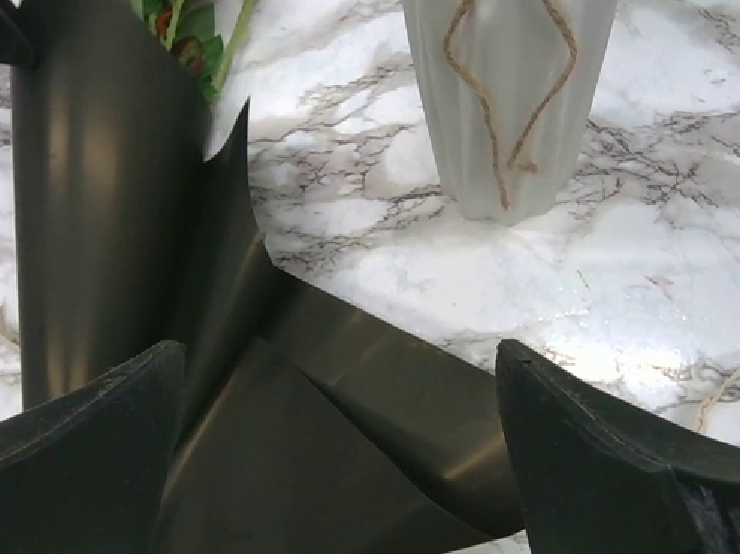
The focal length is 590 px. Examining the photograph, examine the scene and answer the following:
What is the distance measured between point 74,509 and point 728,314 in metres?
0.337

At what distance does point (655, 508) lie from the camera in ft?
0.221

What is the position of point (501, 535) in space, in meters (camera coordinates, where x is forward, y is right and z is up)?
(0.298, 0.067, -0.132)

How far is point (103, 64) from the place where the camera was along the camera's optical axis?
0.351m

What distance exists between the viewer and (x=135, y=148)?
35.5 cm

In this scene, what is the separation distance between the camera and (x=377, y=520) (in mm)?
308

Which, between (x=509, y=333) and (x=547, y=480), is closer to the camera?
(x=547, y=480)

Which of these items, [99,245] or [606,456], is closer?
[606,456]

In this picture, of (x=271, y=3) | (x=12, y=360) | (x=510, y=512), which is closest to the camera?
(x=510, y=512)

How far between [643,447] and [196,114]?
1.205 feet

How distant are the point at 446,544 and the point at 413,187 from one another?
0.690 feet

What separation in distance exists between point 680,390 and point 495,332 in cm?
10.3

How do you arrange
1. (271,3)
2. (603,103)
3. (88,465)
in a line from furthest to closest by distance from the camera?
(271,3) → (603,103) → (88,465)

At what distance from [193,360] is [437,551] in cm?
17.4

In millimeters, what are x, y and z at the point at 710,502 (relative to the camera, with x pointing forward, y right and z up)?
(57, 33, -22)

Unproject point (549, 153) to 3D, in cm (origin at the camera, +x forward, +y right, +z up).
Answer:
(27.2, 8.3, 5.7)

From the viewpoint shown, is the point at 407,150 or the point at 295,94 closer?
the point at 407,150

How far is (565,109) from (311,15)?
254mm

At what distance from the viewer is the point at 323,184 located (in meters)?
0.391

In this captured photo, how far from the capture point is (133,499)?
11.4cm

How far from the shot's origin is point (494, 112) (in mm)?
226

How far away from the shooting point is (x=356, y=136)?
1.297ft

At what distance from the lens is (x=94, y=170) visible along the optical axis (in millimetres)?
344
